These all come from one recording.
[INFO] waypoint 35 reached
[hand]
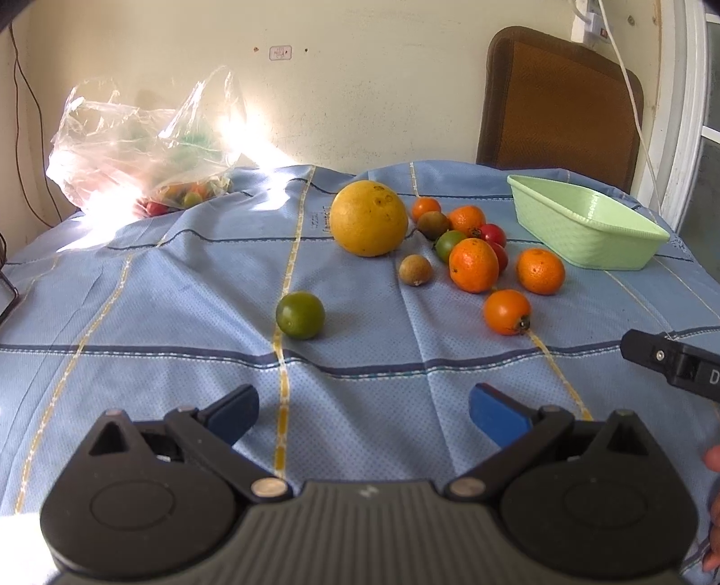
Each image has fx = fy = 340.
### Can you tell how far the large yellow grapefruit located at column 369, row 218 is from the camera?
0.241 meters.

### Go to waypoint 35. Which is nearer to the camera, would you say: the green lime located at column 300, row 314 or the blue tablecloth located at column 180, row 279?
The green lime.

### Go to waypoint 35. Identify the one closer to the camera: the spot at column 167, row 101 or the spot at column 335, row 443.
The spot at column 335, row 443.

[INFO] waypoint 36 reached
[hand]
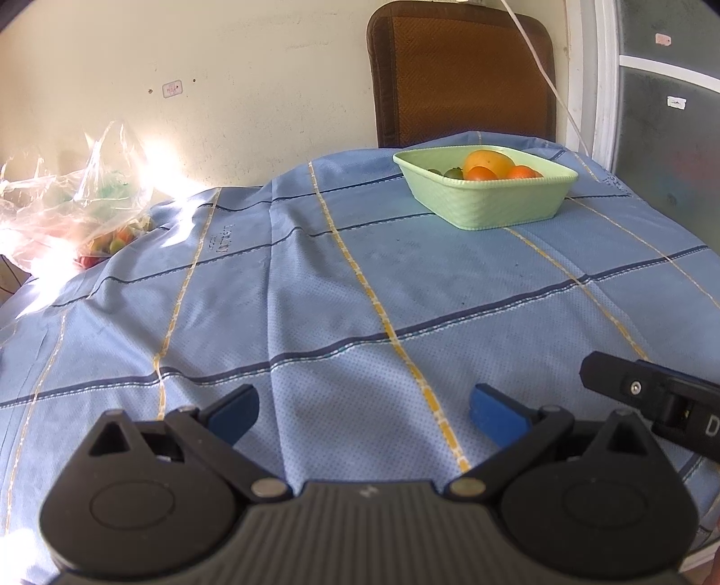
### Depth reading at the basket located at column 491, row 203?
0.275 meters.

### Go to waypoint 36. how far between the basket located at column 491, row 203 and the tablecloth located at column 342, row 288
0.156 meters.

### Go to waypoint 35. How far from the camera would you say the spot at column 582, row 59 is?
0.357 meters.

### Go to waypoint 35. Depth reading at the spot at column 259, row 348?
0.177 meters.

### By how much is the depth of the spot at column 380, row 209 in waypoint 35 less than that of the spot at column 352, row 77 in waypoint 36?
0.195 meters.

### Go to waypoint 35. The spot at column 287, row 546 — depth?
0.042 meters.

